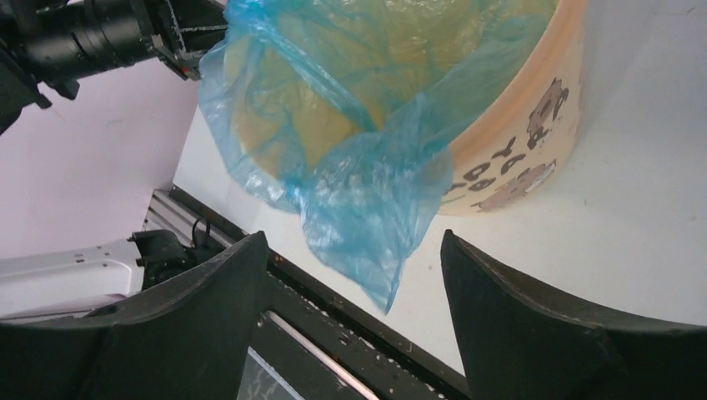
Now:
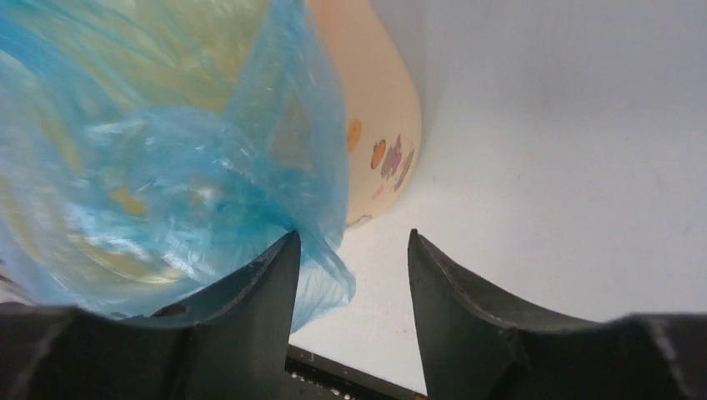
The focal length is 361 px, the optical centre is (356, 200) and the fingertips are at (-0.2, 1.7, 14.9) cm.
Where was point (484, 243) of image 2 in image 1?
[629, 275]
